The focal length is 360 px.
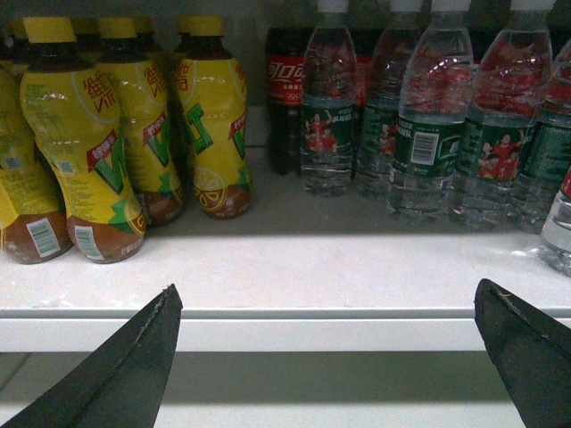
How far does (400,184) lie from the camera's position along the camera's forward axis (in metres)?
0.386

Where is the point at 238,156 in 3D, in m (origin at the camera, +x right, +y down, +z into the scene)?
(-0.059, -0.073, 0.383)

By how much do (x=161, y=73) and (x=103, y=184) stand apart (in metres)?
0.127

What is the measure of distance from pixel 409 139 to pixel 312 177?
13.7cm

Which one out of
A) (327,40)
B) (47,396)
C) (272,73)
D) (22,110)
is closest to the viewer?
(47,396)

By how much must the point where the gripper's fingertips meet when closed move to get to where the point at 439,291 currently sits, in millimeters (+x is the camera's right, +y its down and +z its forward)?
(119, 36, 211)

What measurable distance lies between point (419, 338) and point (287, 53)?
1.131 feet

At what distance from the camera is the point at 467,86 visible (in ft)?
1.086

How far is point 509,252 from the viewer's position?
1.177 ft

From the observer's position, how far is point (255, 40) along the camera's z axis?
0.492 metres

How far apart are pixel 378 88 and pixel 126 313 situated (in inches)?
13.28

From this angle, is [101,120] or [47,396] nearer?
[47,396]

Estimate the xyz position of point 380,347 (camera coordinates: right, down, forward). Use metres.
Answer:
(0.071, 0.101, 0.293)

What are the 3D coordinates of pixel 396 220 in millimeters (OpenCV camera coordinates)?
(119, -4, 412)

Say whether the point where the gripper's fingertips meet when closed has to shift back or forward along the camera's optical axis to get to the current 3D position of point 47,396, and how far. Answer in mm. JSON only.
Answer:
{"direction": "back", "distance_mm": 36}

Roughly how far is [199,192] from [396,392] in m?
0.370

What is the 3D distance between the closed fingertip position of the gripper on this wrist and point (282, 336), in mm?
202

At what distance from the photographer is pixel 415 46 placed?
0.363 metres

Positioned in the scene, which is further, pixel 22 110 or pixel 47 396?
pixel 22 110

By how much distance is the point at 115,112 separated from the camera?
0.291 meters

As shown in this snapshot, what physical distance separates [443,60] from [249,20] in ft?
0.927

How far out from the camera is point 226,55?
1.092 feet

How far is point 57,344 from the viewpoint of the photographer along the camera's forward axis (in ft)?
0.960

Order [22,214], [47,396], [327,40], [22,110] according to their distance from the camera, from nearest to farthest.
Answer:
1. [47,396]
2. [22,110]
3. [22,214]
4. [327,40]

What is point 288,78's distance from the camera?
439 mm

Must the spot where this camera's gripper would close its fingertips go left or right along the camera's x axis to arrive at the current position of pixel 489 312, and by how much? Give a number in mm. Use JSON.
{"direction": "right", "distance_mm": 43}

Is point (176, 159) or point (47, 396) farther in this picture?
point (176, 159)
